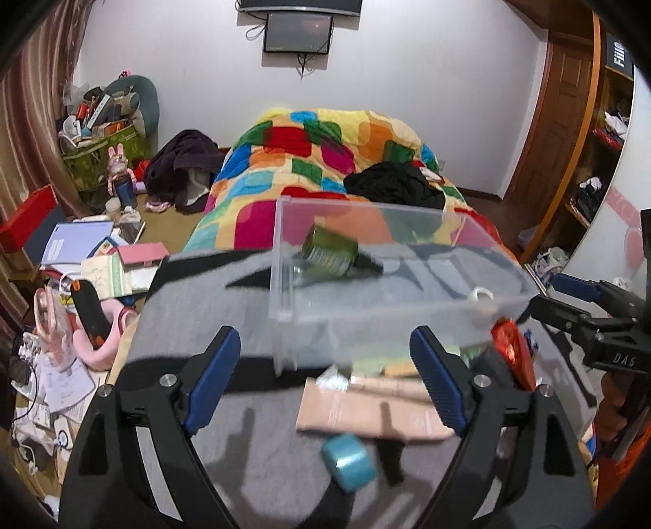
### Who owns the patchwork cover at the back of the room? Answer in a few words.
Can't tell from the photo.

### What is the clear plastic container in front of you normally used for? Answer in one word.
Storage

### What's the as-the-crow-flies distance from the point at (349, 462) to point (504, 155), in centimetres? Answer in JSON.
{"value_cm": 264}

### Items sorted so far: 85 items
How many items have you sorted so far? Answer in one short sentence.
I have sorted 85 items so far.

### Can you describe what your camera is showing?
A cluttered bedroom with gripper jaws over a grey and black surface holding a clear plastic container and several small items, with a colourful patchwork cover behind it.

